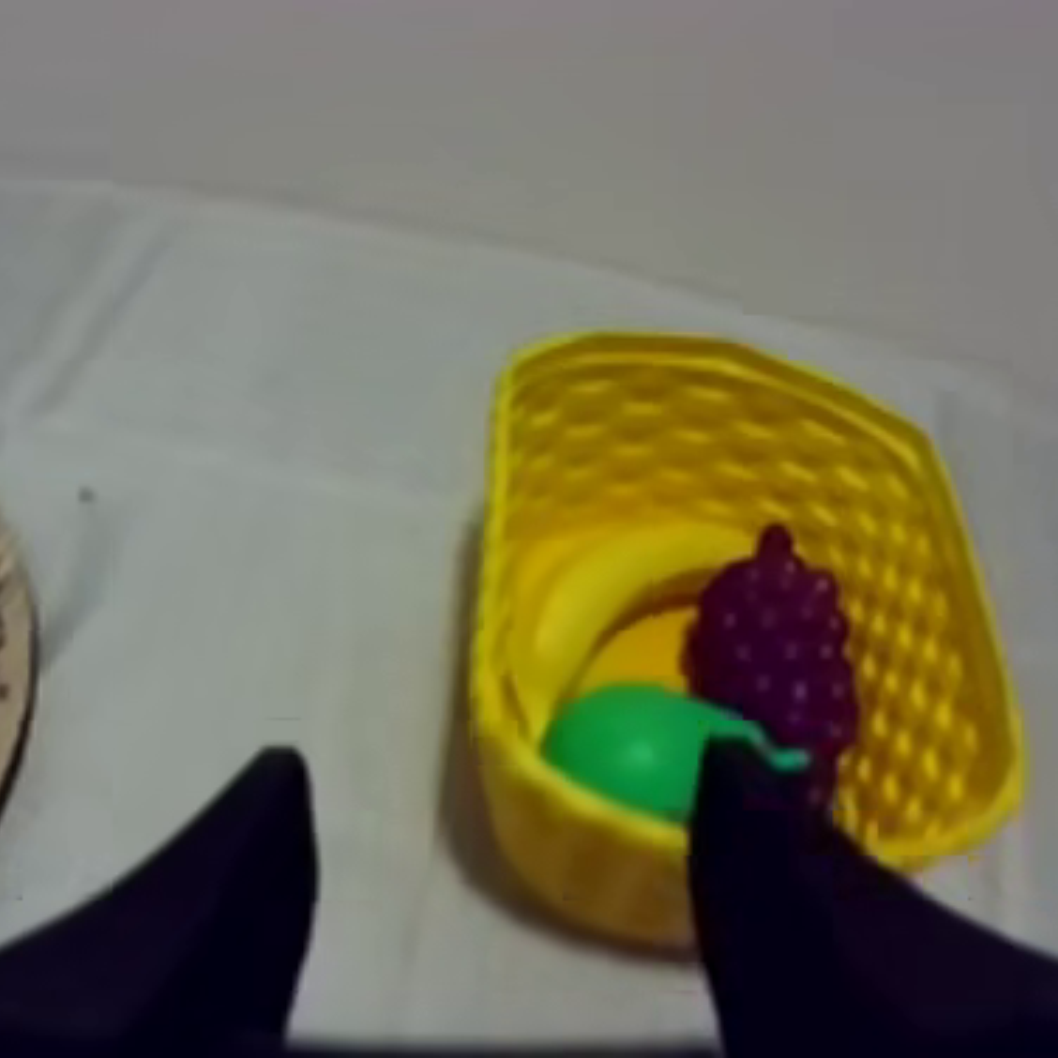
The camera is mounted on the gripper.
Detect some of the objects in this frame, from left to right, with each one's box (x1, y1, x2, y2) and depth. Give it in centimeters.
yellow plastic basket: [470, 335, 1024, 948], 42.7 cm
yellow toy banana: [509, 521, 754, 726], 41.2 cm
green toy vegetable: [543, 684, 808, 822], 33.6 cm
purple toy grapes: [689, 526, 858, 805], 39.5 cm

